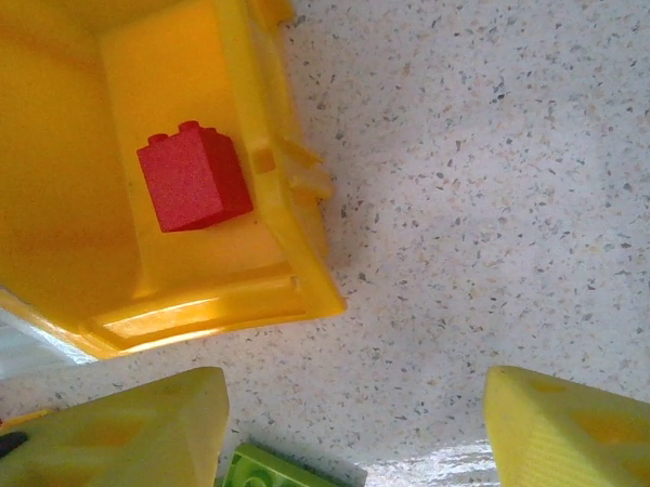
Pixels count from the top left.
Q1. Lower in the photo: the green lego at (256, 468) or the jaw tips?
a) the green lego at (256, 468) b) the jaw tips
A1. a

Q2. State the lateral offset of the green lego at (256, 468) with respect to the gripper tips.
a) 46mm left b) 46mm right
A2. a

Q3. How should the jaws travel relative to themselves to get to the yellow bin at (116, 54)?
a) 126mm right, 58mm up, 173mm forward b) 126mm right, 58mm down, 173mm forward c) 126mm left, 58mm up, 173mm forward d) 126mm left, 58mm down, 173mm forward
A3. c

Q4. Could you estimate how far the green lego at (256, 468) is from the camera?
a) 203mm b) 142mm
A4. a

